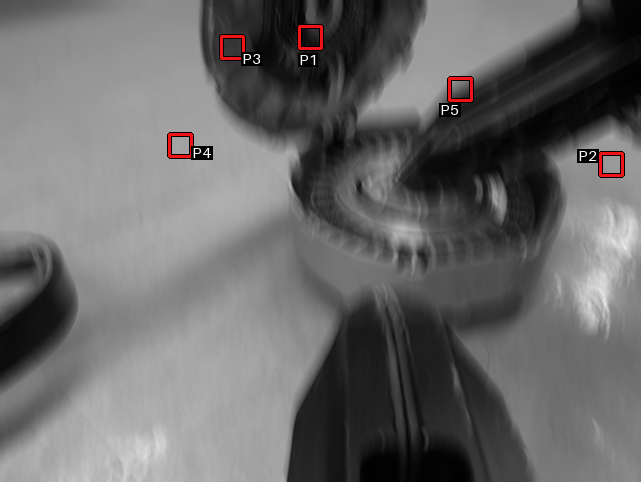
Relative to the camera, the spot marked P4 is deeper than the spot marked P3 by 4.3 inches.
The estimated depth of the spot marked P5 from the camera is 5.8 inches.
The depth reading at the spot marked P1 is 6.3 inches.
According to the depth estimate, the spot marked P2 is 8.9 inches from the camera.
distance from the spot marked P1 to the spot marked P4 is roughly 4.6 inches
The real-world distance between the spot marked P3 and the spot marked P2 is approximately 7.5 inches.
